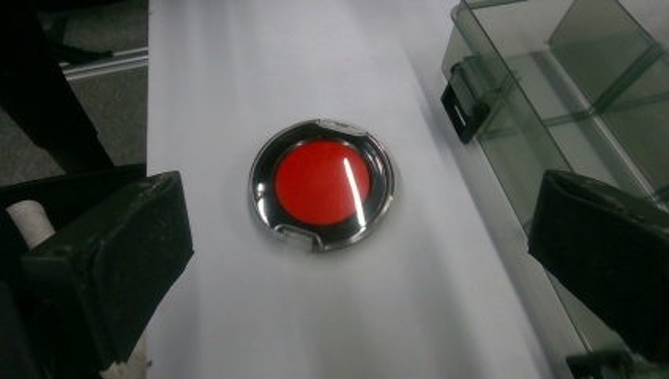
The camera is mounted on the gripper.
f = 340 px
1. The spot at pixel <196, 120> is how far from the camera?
Roughly 17.2 cm.
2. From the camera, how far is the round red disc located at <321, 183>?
Roughly 14.6 cm.
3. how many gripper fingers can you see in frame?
two, one each side
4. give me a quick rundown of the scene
A round, shiny item with a red center sits on a white tabletop between two black gripper fingers. A clear plastic container with a dark latch is on the right. On the left, past the table edge, there's a dark floor and some dark items.
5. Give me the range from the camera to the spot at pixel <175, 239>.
Roughly 8.1 cm.
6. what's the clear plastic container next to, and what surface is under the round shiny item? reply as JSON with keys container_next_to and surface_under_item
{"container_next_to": "round shiny item", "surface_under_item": "white table"}
